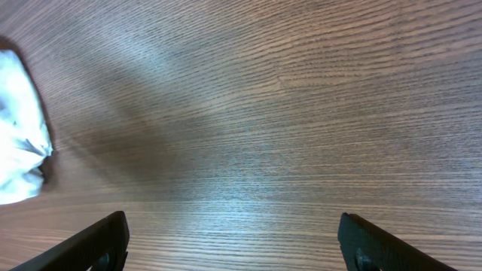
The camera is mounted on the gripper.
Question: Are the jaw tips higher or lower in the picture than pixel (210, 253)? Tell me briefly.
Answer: In the picture, the jaw tips appear higher than pixel (210, 253).

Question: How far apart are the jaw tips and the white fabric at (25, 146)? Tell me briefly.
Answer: Close to 37.0 centimeters.

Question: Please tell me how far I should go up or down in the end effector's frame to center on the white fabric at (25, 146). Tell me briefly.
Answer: Go 7.9 centimeters down.

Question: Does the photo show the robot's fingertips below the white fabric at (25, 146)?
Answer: Yes.

